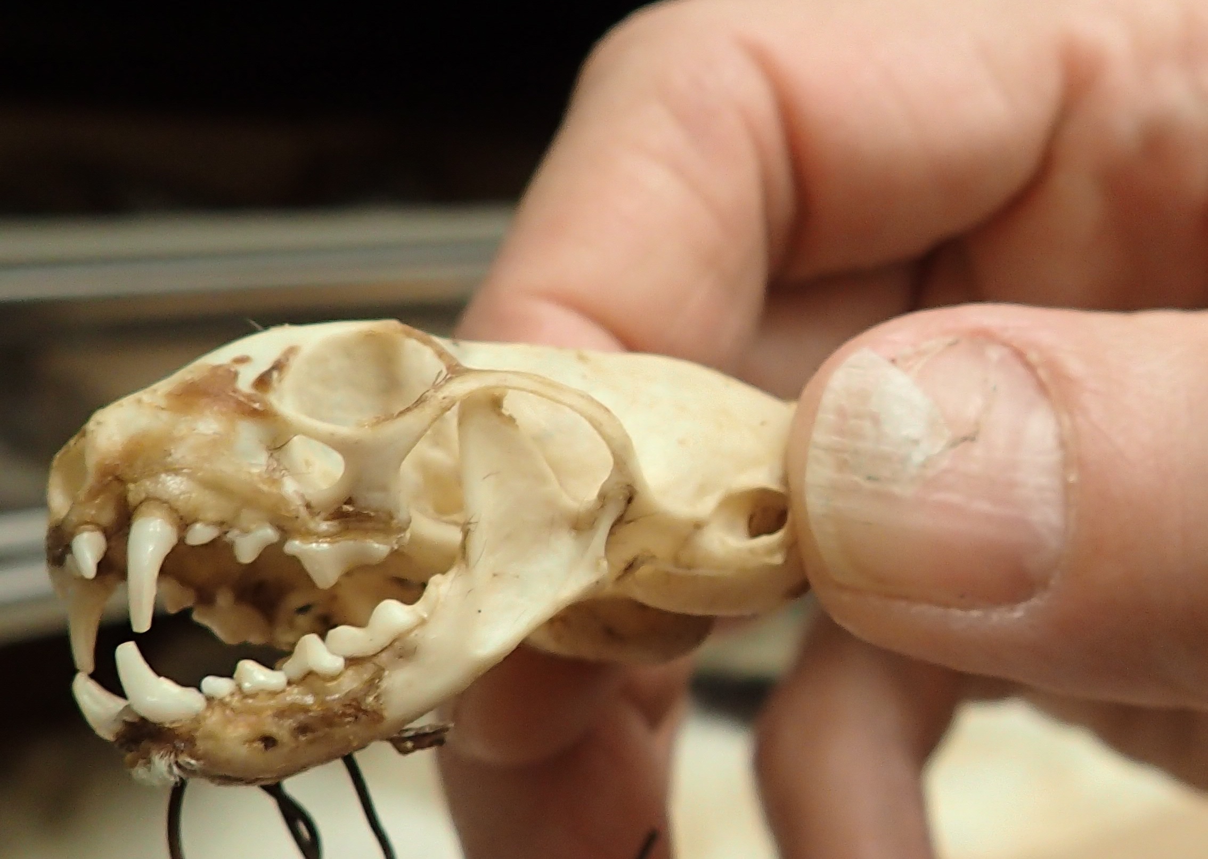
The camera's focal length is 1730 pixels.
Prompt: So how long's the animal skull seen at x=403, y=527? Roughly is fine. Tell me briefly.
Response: About 0.04m.

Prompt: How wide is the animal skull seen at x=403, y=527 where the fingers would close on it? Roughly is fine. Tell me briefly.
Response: The animal skull seen at x=403, y=527: about 0.02m.

